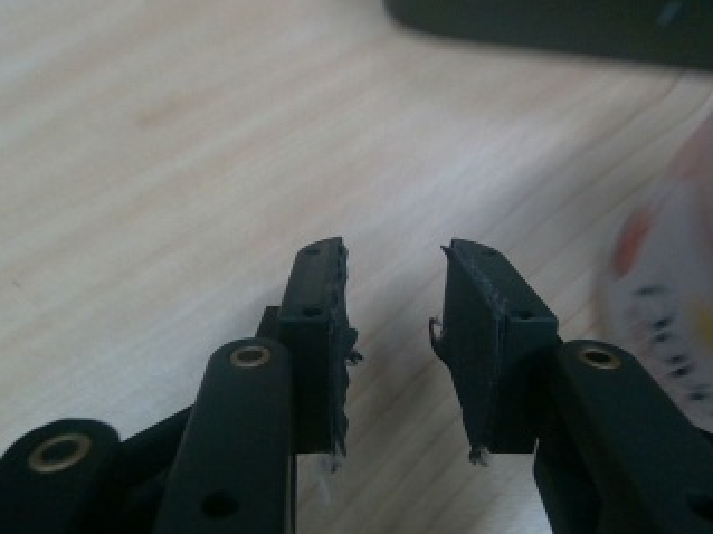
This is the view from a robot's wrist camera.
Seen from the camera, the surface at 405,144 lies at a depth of 6 inches.
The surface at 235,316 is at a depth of 5 inches.
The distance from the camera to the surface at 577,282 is 5 inches.
